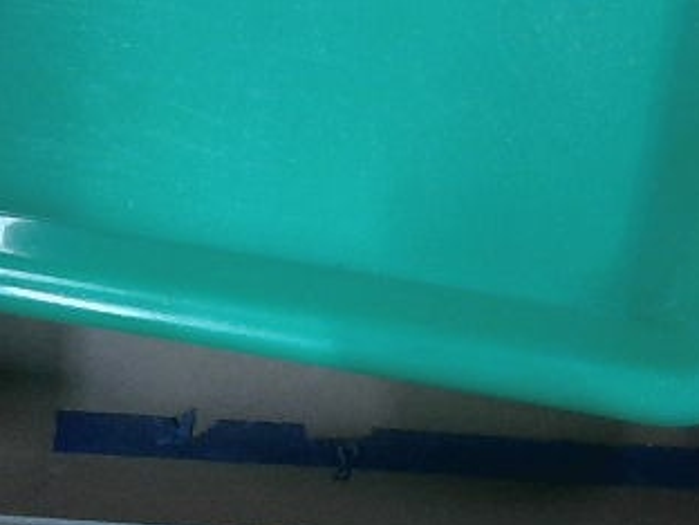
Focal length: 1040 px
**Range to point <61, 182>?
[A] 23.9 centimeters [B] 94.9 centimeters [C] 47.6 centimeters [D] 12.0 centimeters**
A

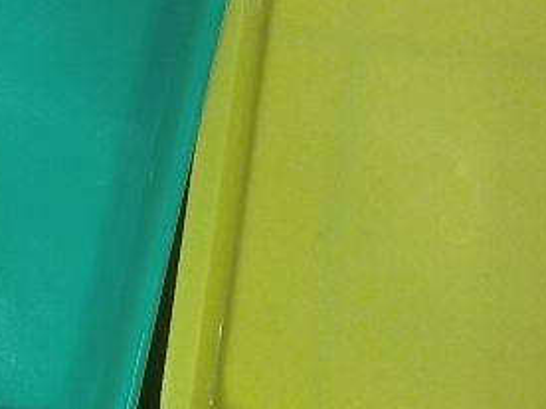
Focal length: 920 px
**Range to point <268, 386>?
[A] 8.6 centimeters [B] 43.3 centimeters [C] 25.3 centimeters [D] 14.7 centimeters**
B

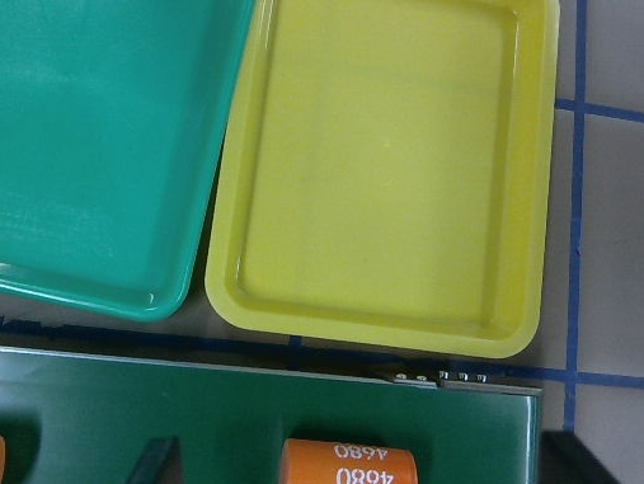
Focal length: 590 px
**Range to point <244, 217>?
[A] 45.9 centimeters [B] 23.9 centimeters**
A

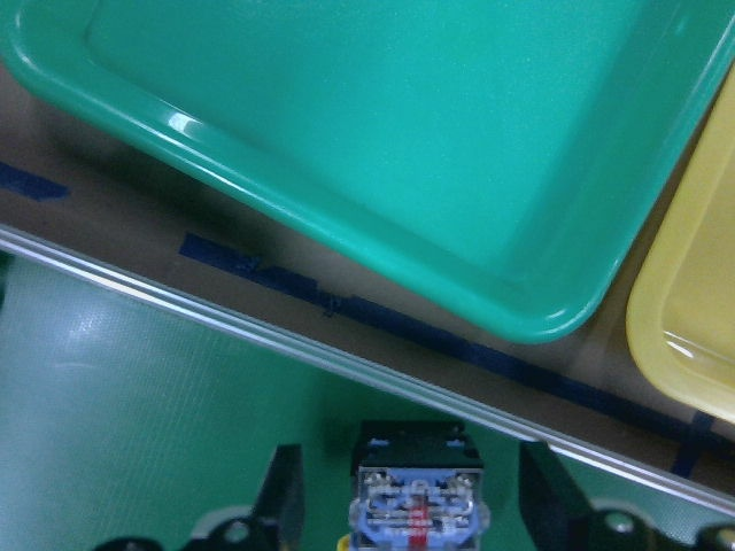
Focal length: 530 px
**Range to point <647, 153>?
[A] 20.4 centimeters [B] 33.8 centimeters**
A

